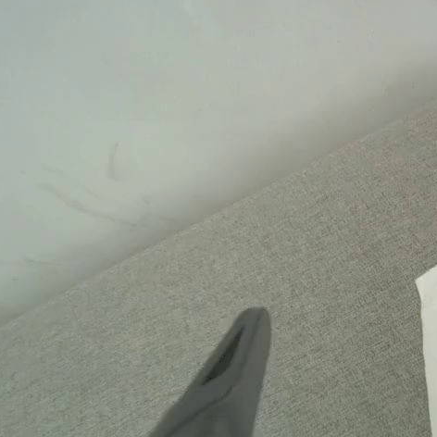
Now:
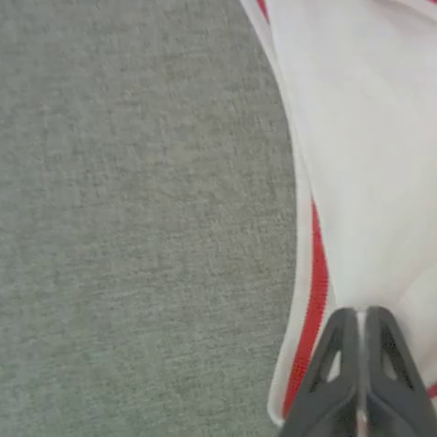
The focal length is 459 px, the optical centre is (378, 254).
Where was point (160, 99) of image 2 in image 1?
out of view
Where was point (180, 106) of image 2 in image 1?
out of view
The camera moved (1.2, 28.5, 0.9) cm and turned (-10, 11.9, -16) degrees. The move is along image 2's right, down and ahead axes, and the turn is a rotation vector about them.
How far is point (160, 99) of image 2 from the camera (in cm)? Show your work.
In image 1: out of view, so can't triangulate
Depth ≈ 12.6 cm
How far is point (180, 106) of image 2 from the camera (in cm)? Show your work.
In image 1: out of view, so can't triangulate
Depth ≈ 12.6 cm
